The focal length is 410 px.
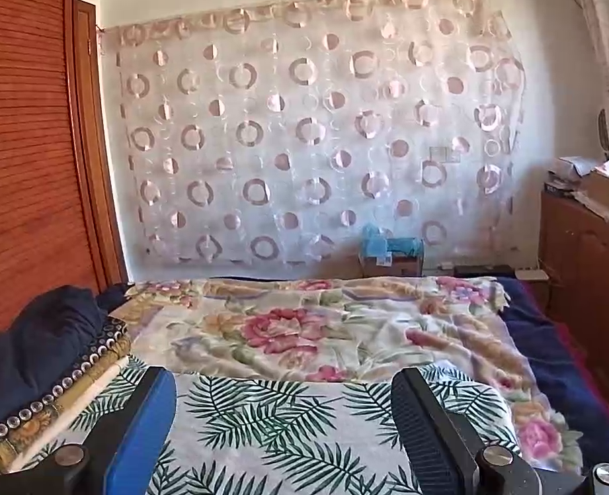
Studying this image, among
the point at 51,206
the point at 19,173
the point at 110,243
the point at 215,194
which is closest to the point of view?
the point at 19,173

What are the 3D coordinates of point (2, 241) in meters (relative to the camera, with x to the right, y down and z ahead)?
(-0.767, -0.027, 0.837)

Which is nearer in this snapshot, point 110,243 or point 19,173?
point 19,173

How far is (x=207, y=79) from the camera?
6.811 ft

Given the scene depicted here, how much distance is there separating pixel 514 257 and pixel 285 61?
65.62 inches

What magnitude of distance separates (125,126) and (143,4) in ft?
2.520

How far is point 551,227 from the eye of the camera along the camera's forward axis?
193.3 centimetres

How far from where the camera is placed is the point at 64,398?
407 millimetres

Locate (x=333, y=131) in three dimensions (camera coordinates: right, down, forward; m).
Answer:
(0.157, -0.613, 2.100)

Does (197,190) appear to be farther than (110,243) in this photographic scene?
Yes

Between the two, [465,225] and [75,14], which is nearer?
[75,14]

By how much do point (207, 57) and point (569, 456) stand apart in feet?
7.528

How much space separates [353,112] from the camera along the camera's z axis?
2062 millimetres

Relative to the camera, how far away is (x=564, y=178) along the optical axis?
1810mm

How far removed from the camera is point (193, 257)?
7.767ft

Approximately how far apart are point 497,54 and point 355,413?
2.160 m

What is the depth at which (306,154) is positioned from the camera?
7.046 ft

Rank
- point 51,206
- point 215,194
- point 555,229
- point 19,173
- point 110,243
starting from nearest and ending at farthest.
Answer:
1. point 19,173
2. point 51,206
3. point 110,243
4. point 555,229
5. point 215,194

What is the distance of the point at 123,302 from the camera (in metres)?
1.247

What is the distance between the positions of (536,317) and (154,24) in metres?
2.357

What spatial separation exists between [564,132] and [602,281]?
0.968 metres

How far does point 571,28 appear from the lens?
69.09 inches

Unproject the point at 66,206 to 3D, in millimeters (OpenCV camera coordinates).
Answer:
(-737, -137, 1117)
